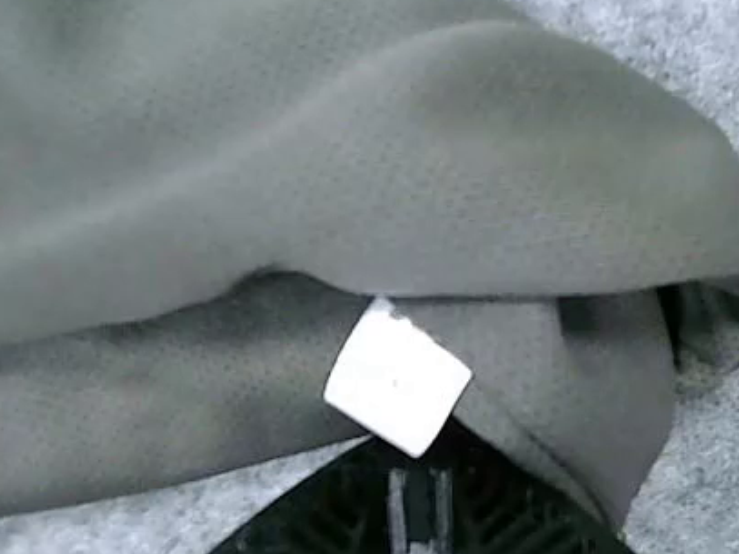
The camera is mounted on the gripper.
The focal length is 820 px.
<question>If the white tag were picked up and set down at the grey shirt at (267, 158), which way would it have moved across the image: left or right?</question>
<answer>left</answer>
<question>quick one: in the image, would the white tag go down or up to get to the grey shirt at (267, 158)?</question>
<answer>up</answer>
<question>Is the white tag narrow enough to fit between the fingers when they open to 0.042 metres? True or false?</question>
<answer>true</answer>
